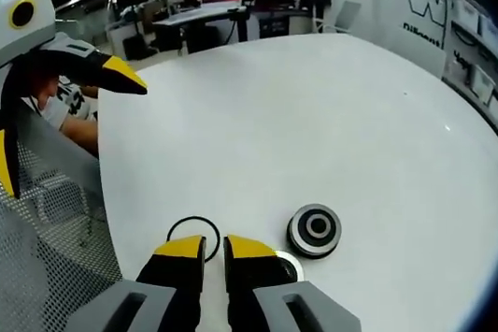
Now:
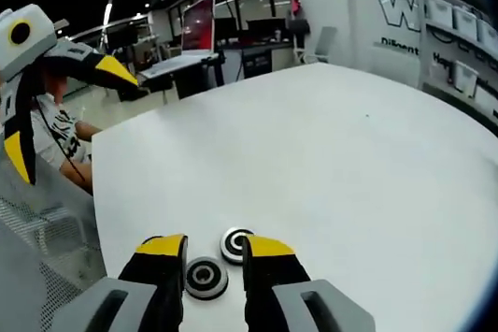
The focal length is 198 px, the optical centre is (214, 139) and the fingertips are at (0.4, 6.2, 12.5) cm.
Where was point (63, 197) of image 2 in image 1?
[59, 161]
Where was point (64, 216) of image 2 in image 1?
[63, 182]
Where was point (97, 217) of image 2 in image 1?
[104, 185]
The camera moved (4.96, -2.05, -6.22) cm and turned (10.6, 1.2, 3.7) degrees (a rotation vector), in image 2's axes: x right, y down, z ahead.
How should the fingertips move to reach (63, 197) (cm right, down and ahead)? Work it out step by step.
Same point in image 1: (59, 161)
Lens distortion: too large to triangulate
Depth ≈ 21.8 cm
Right of the camera ≈ -22.2 cm
Down from the camera ≈ 8.6 cm
Offset = (right, down, depth) − fingertips = (-22.2, 8.6, 21.8) − (0.4, 6.2, 12.5) = (-22.6, 2.4, 9.3) cm
Would closing now pinch that exact spot? no
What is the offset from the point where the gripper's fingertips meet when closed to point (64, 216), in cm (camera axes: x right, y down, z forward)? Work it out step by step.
Same point in image 1: (63, 182)
Lens distortion: too large to triangulate
Depth ≈ 19.6 cm
Right of the camera ≈ -20.5 cm
Down from the camera ≈ 10.5 cm
Offset = (right, down, depth) − fingertips = (-20.5, 10.5, 19.6) − (0.4, 6.2, 12.5) = (-20.9, 4.3, 7.1) cm
Would closing now pinch that exact spot? no
